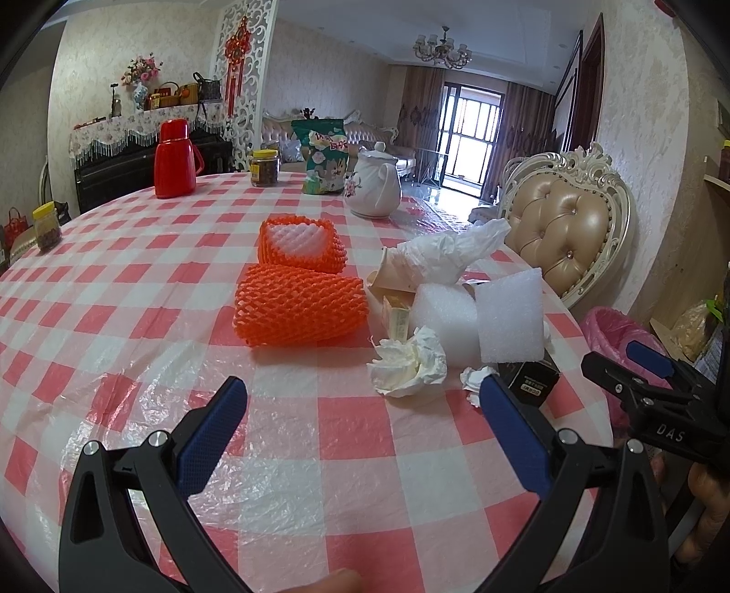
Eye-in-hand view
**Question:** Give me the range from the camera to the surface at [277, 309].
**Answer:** about 22.7cm

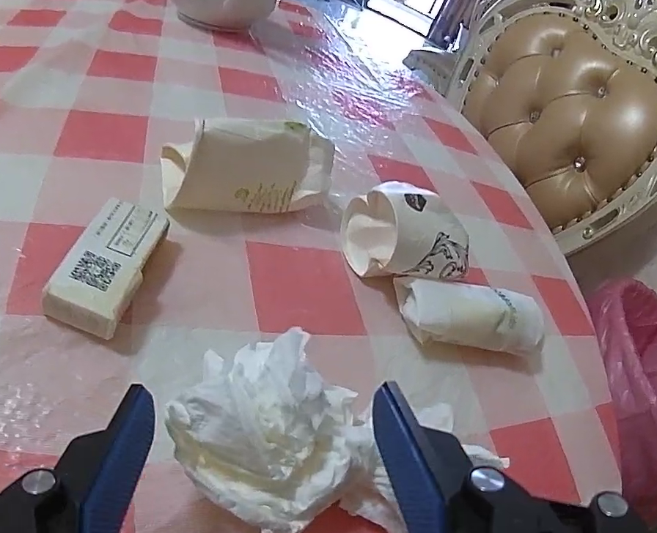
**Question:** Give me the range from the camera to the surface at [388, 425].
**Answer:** about 10.8cm

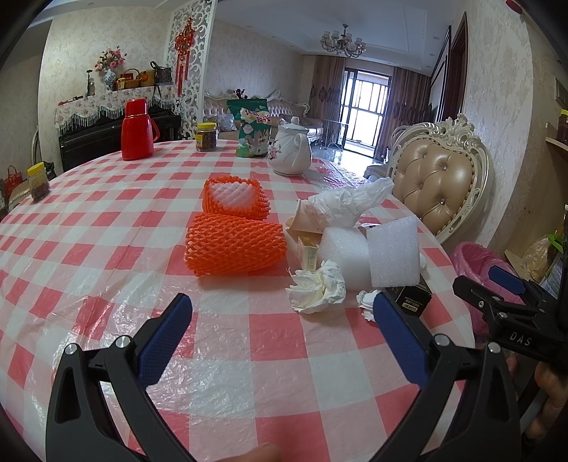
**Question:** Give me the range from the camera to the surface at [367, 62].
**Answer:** about 382.7cm

